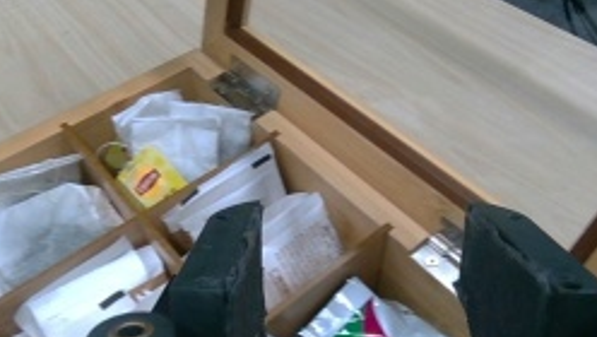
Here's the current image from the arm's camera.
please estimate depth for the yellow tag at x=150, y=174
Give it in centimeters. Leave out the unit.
24.0
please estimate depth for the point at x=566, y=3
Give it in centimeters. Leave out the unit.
158.2
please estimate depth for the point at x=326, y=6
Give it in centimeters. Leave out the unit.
44.8
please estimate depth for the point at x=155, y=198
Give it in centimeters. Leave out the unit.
24.0
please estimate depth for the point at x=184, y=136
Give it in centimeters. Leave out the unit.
24.5
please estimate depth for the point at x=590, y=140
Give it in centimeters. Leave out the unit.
33.4
